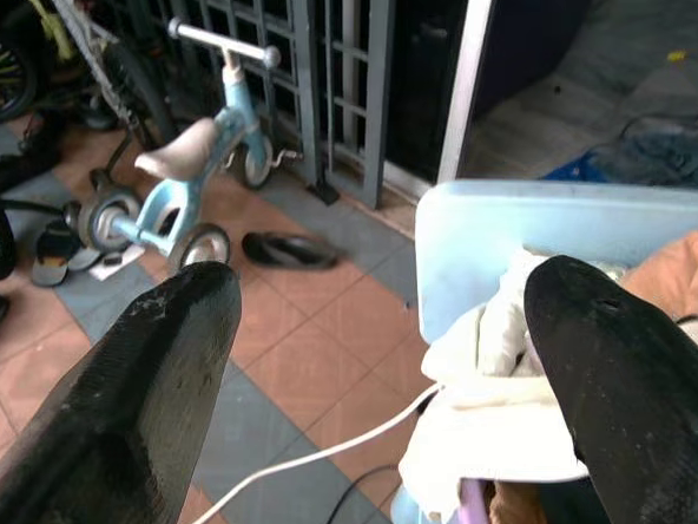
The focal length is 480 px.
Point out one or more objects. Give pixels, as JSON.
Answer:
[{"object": "white cable", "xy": [316, 454]}]

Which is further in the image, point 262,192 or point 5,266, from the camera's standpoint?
point 262,192

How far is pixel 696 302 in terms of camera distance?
296 mm

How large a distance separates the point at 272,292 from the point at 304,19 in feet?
1.983

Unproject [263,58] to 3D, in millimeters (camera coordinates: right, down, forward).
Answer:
(-182, -435, 1017)

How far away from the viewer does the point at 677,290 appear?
308 mm

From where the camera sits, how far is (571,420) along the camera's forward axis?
0.081 m

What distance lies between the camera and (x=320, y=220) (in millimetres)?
1261

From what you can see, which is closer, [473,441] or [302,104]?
[473,441]

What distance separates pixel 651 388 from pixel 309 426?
90.7 cm

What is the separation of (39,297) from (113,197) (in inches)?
11.42

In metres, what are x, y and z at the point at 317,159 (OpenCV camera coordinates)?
(-0.081, -0.265, 1.242)

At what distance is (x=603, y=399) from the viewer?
7.1cm

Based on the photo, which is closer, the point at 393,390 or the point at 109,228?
the point at 393,390

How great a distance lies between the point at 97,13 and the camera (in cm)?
127.1

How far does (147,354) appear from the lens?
0.213ft

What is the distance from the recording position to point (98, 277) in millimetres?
1159

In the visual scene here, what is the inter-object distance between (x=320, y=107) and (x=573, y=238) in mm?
897
